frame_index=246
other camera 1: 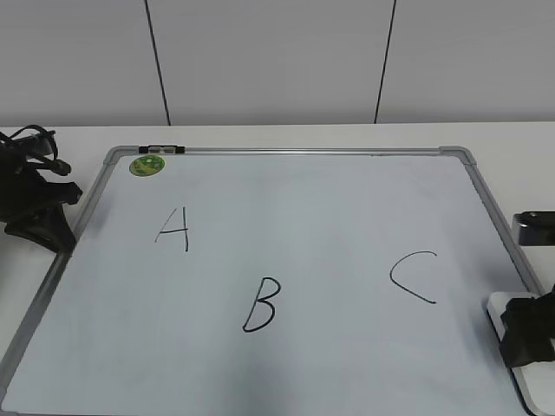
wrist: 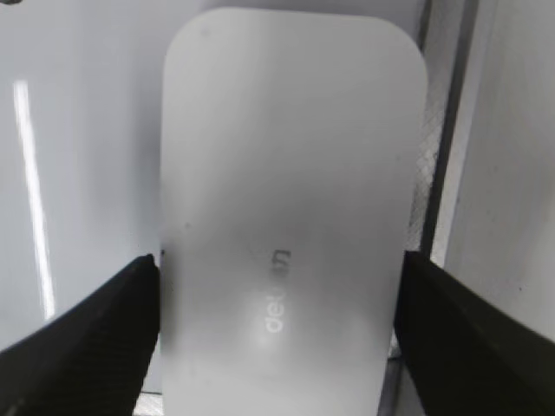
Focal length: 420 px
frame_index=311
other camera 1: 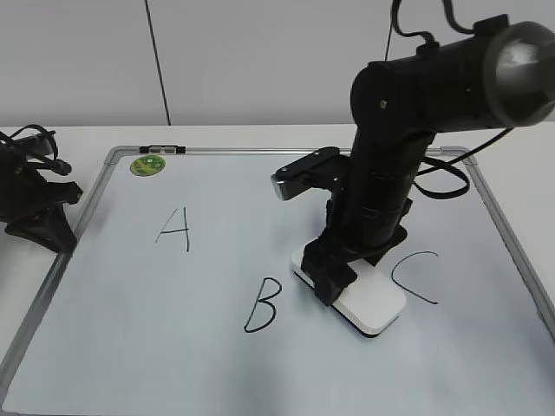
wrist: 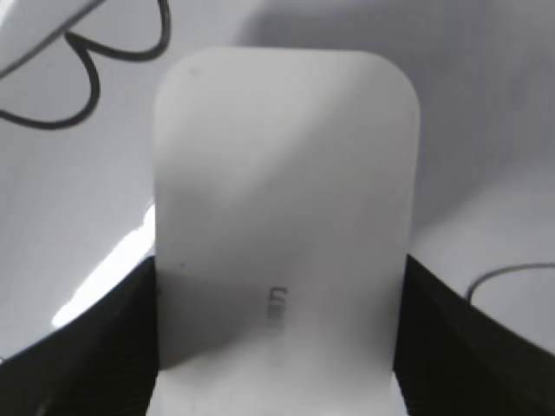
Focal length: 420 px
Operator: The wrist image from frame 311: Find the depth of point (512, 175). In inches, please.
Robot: Approx. 6.1 inches
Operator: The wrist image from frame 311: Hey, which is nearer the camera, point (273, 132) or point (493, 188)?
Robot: Point (273, 132)
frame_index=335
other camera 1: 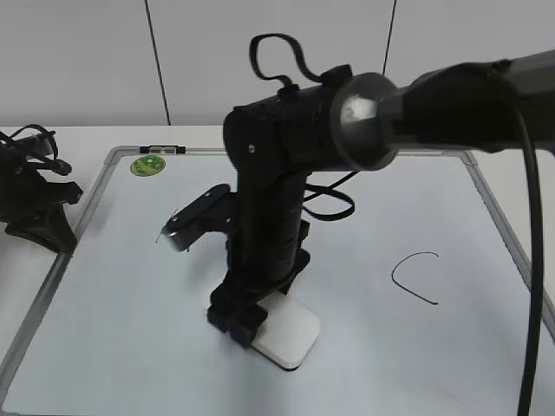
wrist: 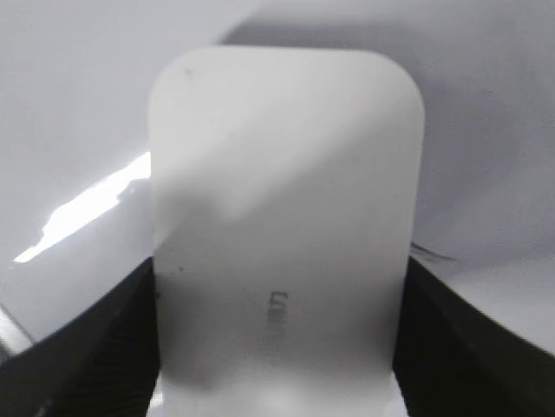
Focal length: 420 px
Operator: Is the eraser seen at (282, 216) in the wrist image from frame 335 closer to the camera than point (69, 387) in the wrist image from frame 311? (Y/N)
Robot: N
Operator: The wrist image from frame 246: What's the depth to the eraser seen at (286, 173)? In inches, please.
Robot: Approx. 4.2 inches
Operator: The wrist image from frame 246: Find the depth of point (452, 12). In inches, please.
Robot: Approx. 4.7 inches
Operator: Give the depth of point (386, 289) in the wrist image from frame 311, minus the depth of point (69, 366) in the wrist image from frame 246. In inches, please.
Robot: 1.3 inches
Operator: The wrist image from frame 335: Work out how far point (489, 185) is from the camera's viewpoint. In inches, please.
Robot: Approx. 5.3 inches
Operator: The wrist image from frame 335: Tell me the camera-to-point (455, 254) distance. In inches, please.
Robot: Approx. 5.6 inches
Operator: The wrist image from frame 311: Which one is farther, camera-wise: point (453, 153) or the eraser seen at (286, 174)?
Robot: Point (453, 153)
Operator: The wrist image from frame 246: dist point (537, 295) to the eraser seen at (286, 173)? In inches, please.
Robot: Approx. 4.2 inches
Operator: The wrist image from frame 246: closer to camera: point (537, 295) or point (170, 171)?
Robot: Point (170, 171)
